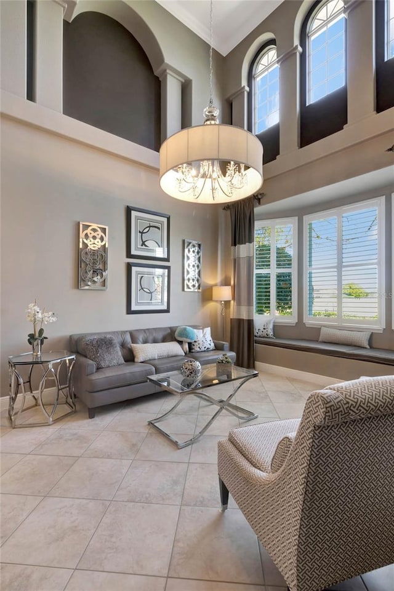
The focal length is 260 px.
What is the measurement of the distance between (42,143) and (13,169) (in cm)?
51

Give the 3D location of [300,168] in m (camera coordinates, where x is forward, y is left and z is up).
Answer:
(4.04, -1.61, 1.98)

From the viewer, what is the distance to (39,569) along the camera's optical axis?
45.9 inches

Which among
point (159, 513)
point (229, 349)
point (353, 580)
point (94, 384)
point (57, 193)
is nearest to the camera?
point (353, 580)

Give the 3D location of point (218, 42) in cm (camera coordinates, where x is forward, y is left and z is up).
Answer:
(494, -41, 484)

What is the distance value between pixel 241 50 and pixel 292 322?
518cm

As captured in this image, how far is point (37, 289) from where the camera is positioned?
10.1 feet

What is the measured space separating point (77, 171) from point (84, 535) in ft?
12.1

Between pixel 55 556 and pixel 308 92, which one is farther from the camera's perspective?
pixel 308 92

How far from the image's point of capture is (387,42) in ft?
10.9

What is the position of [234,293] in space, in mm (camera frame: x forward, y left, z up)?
(4797, -701, 46)

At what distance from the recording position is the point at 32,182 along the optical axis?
3068mm

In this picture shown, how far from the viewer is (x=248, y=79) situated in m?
4.91

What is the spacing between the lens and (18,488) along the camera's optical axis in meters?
1.67

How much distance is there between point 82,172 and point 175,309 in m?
2.42

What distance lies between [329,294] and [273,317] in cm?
104

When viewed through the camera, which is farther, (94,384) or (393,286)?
(393,286)

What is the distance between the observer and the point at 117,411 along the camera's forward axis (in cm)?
288

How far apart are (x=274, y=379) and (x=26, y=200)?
4.13 m

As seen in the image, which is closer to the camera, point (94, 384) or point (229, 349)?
point (94, 384)

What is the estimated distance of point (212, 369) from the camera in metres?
2.85

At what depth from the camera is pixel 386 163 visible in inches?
124

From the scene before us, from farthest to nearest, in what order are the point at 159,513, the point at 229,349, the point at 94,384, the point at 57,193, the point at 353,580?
the point at 229,349
the point at 57,193
the point at 94,384
the point at 159,513
the point at 353,580
